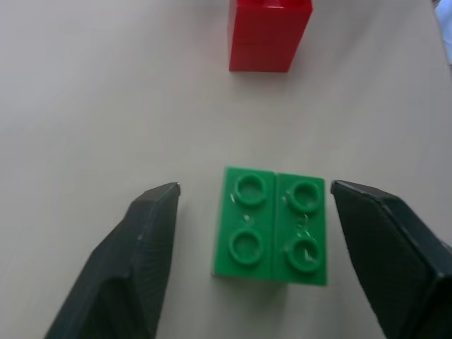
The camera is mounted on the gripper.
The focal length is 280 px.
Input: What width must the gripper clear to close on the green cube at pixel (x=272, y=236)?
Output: 31 millimetres
